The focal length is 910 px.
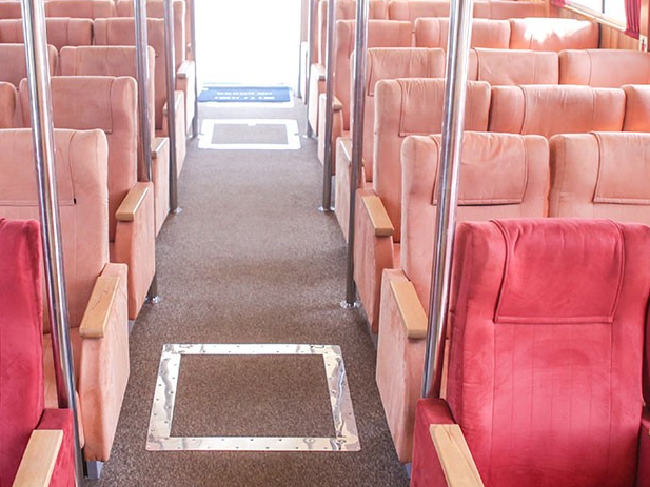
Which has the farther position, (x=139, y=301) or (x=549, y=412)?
(x=139, y=301)

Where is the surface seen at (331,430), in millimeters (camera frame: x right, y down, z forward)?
(21, 688, 3392)

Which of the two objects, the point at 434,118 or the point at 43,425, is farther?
the point at 434,118

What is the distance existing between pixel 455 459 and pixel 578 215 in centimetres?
136

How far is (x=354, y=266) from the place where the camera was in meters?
4.26

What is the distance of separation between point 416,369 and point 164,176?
267 centimetres

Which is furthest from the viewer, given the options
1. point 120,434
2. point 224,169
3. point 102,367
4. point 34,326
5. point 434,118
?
point 224,169

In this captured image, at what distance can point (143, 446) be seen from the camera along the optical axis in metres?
3.23

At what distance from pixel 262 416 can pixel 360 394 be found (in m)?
0.42

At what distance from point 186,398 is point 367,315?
90 cm

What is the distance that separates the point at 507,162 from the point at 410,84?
0.84m

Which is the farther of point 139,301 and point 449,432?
point 139,301

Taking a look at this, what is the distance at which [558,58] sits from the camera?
5.17 metres

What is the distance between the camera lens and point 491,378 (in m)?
2.33

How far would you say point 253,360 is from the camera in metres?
3.88

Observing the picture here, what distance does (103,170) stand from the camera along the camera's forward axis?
10.4 ft

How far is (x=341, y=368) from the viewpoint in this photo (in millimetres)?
3832

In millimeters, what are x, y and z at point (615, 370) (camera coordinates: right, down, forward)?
(733, 321, 2387)

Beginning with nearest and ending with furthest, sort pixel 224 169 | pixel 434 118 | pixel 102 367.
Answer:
pixel 102 367, pixel 434 118, pixel 224 169

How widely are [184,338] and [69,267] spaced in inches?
38.0

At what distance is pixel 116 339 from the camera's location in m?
3.05

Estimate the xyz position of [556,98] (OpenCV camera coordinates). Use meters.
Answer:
(1.01, -0.64, 4.04)

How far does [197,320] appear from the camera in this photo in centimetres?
421
